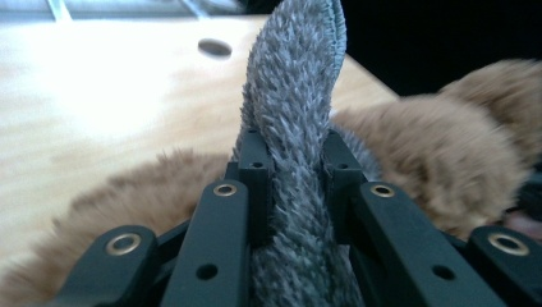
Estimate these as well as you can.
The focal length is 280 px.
the cloth @ (290, 115) depth estimate: 94 millimeters
the spot at (99, 67) depth from viewpoint: 309 millimeters
direct distance the spot at (326, 170)–the spot at (32, 207): 219 millimeters
farther from lens, the spot at (436, 251) or the spot at (326, 170): the spot at (326, 170)
